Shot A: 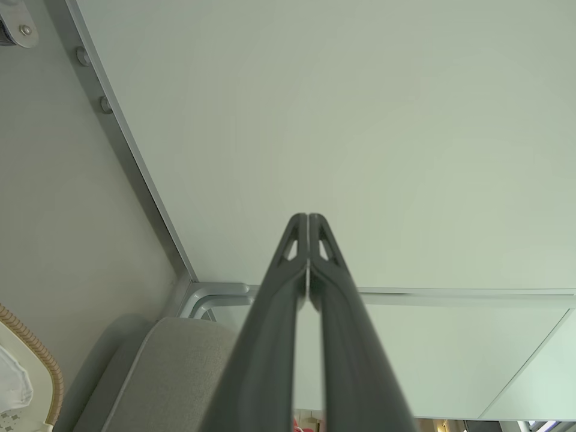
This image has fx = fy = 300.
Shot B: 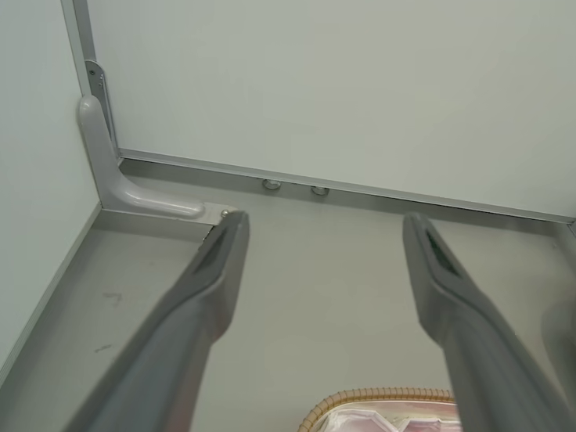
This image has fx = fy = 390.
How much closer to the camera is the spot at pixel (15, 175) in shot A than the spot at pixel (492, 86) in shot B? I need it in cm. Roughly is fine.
10 centimeters

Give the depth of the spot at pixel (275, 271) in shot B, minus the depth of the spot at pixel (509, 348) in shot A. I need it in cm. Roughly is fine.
-25 centimeters

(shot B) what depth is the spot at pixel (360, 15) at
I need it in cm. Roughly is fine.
51 centimeters

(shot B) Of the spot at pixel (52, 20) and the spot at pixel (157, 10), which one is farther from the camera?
the spot at pixel (157, 10)

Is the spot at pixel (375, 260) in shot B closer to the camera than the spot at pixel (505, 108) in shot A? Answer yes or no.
no

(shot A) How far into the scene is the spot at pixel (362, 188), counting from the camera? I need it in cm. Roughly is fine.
63 centimeters

